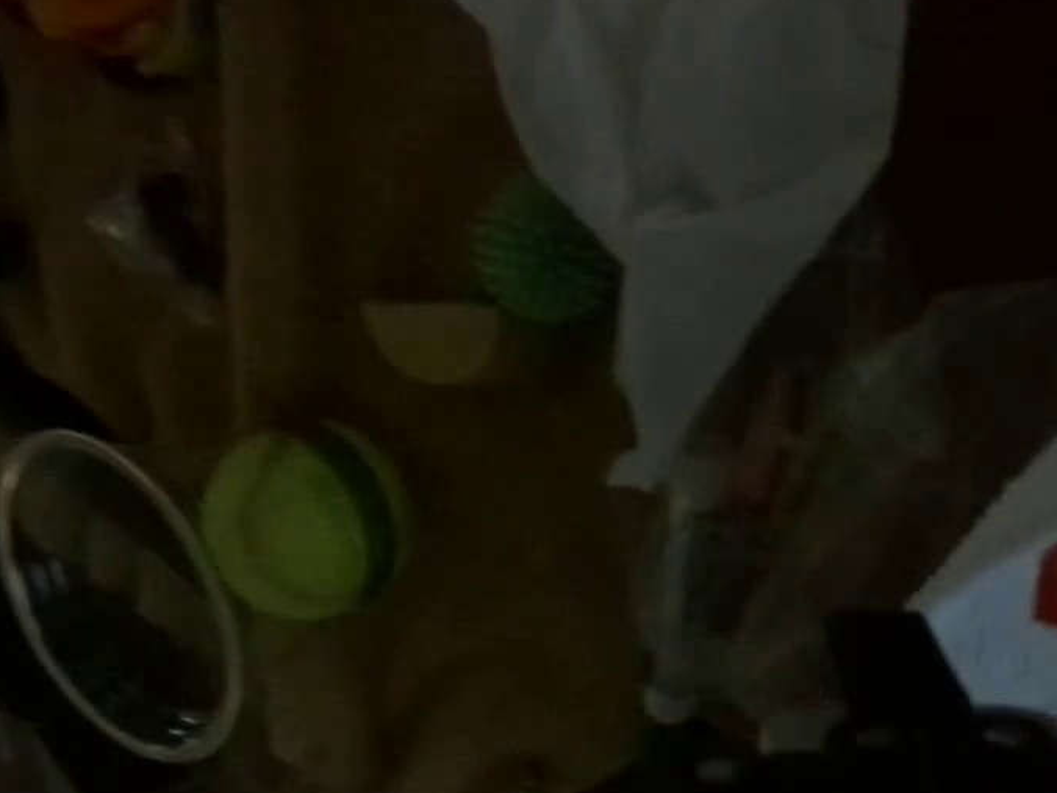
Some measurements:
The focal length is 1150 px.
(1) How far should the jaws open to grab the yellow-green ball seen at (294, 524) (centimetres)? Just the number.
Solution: 6.1
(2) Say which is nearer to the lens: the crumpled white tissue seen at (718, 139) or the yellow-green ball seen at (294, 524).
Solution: crumpled white tissue
